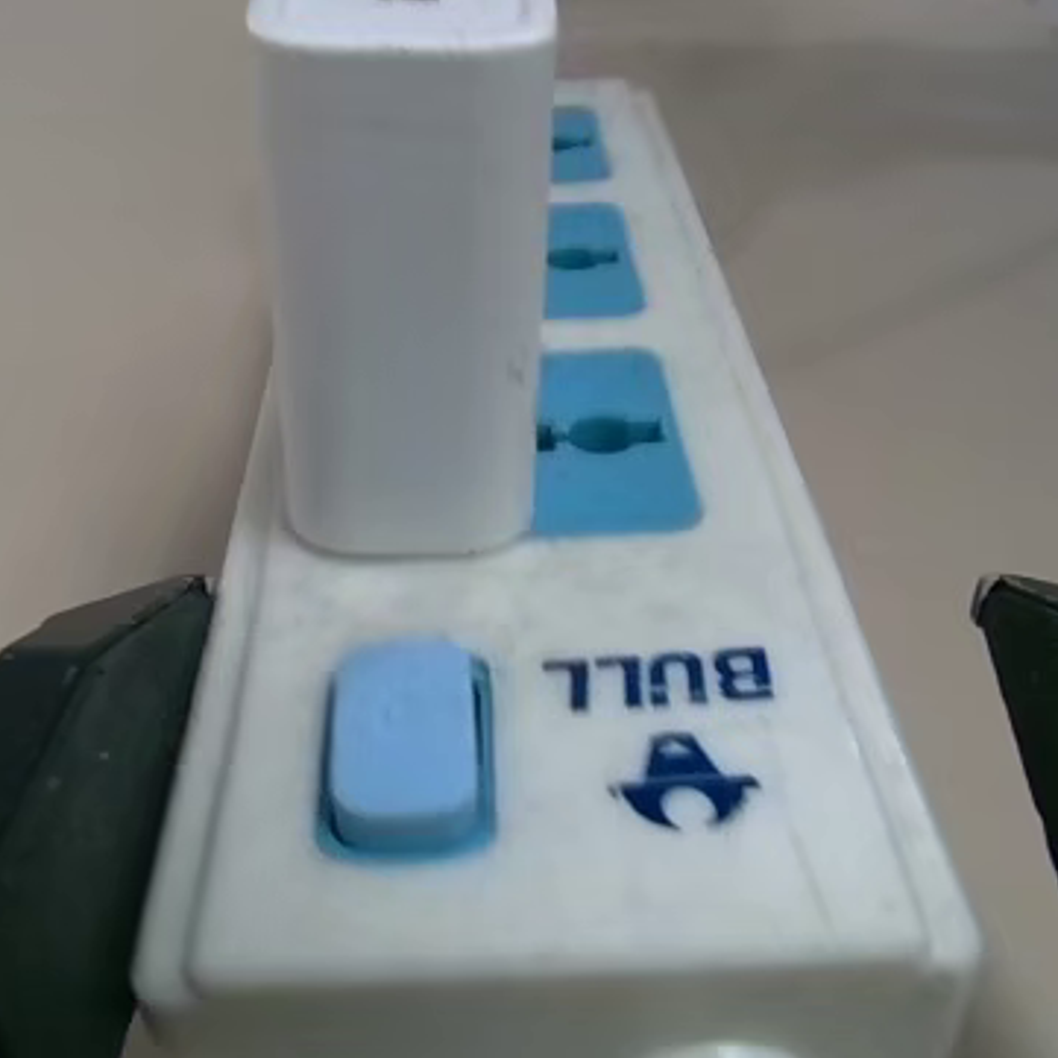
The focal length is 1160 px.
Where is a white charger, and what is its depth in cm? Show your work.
Position in the image: (400, 235)
Opposite edges: (271, 240), (543, 240)
Size in the image = 543 - 271 = 272 px
Real size ≈ 2.1 cm
Distance = focal length × real size / size in the image = 1160 × 2.1 / 272 = 9.0 cm
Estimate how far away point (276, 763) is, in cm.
8.6
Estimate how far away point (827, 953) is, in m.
0.07
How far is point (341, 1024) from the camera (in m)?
0.08
